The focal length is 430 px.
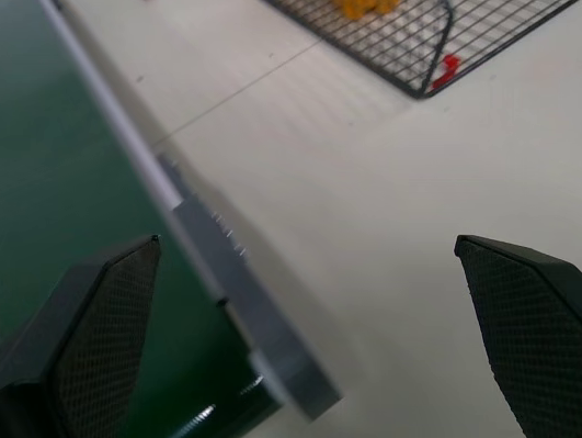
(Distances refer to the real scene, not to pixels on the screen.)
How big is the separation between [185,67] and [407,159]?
214 mm

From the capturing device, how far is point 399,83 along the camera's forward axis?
10.86 inches

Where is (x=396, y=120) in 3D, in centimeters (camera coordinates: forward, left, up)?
(26.4, -6.3, 6.0)

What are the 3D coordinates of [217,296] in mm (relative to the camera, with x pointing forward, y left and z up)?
(152, 26, -28)

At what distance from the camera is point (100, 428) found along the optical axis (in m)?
0.067

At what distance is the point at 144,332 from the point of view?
0.300ft

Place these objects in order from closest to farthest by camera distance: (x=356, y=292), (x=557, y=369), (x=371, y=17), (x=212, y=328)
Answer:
(x=557, y=369) < (x=212, y=328) < (x=356, y=292) < (x=371, y=17)

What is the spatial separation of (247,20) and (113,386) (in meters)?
0.361

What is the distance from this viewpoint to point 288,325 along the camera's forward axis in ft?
0.453

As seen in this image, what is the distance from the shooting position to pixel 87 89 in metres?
0.245

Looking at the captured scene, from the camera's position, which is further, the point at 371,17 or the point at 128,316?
the point at 371,17

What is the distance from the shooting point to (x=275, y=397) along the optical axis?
0.135m

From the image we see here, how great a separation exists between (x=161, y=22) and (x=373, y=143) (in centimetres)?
27.8

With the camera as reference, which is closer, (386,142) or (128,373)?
(128,373)

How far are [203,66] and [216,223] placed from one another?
233mm

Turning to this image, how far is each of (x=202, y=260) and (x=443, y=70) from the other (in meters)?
0.203

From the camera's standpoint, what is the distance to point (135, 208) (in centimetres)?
18.3

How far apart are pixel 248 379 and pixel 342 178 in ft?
0.468

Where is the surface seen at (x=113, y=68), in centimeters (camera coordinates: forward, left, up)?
(39.3, 16.6, 14.1)

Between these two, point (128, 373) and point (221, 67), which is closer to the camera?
point (128, 373)

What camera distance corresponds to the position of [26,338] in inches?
2.35

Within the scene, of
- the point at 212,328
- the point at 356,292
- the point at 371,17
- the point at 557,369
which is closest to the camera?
the point at 557,369

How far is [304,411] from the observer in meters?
0.130
